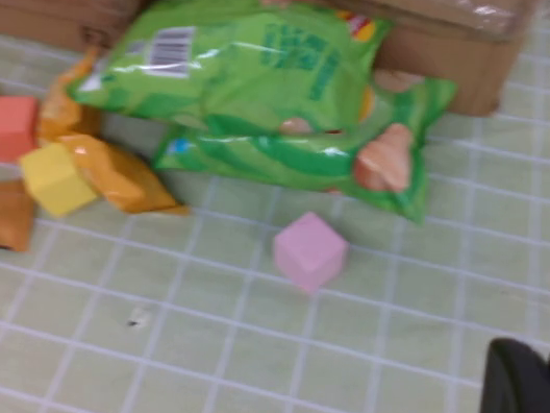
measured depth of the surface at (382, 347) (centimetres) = 40.7
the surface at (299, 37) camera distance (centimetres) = 40.3
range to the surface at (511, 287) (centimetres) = 43.4
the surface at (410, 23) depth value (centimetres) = 45.9
